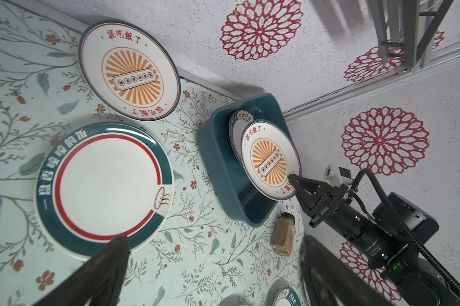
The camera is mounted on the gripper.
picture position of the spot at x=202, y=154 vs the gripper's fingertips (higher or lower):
Higher
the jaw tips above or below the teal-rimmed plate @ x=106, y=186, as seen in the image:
Below
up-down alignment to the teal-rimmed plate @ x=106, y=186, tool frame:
Down by 9 cm
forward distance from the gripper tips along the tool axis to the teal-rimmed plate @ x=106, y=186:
16 cm
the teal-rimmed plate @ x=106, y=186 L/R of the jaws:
Left
